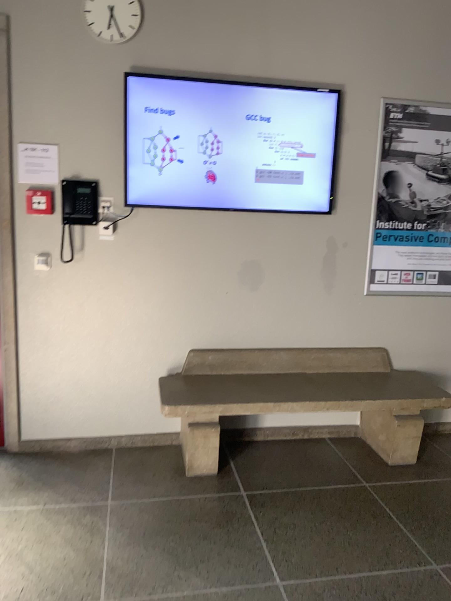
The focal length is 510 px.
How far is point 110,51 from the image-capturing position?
2803 millimetres

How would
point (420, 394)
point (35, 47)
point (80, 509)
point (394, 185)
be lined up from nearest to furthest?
point (80, 509) → point (35, 47) → point (420, 394) → point (394, 185)

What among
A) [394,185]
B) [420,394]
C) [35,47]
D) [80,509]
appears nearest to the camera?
[80,509]

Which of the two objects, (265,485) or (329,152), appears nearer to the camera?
(265,485)

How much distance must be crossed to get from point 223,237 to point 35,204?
3.60ft

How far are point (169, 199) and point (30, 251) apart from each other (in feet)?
2.77

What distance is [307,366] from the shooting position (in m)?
3.19

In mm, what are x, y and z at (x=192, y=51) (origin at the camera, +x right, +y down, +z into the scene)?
(-193, -1411, 2883)

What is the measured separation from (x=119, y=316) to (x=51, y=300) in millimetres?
404

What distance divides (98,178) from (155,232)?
1.45 ft

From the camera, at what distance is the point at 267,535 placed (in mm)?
2305

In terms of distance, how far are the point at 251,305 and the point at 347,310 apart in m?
0.65

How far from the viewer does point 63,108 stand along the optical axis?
281 centimetres

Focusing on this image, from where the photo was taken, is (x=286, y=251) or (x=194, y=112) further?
(x=286, y=251)

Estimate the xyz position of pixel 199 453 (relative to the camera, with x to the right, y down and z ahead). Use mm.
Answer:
(-148, 853, 2789)

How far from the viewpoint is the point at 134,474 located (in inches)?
112

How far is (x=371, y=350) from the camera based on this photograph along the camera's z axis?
3.33 m

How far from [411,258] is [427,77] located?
44.5 inches

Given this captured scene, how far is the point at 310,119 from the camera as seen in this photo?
9.90ft

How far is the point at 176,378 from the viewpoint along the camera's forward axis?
2980 mm

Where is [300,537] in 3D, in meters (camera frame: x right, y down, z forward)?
(0.34, 1.09, 2.30)

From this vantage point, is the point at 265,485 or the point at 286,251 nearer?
the point at 265,485

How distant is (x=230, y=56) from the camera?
2922 mm
